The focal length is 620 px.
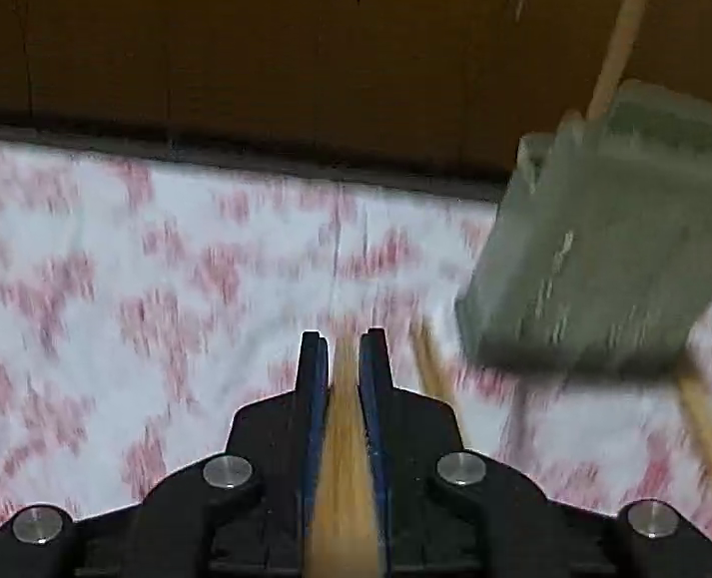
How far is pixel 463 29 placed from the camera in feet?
4.416

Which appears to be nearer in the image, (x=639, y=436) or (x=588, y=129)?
(x=588, y=129)

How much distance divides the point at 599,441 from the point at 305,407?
0.246 metres

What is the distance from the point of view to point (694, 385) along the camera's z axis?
13.17 inches

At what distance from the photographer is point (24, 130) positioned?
4.684 ft

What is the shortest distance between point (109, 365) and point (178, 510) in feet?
0.706

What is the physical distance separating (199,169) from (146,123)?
0.613ft

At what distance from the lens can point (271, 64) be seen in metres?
1.378

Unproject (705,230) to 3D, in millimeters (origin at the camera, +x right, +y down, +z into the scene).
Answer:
(166, -23, 258)

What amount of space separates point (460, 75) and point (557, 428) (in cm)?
128.8

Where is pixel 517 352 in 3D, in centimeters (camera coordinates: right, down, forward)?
(8.4, 3.5, 31.5)

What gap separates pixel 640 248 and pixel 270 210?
0.724 feet

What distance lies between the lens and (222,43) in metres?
1.329

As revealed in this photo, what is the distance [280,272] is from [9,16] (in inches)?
52.50

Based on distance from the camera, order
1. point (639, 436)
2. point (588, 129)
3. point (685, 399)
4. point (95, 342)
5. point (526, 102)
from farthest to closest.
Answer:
point (526, 102) > point (685, 399) > point (639, 436) > point (95, 342) > point (588, 129)

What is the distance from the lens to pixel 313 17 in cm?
130.2

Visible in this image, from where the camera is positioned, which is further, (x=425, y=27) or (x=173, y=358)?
(x=425, y=27)

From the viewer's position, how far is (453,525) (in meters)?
0.076

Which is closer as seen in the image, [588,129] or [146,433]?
[588,129]

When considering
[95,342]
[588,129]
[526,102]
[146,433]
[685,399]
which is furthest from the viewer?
[526,102]

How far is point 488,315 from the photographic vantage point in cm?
30.4

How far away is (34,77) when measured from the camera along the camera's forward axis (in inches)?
52.34

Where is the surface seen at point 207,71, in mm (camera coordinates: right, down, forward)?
(-357, -513, 1375)
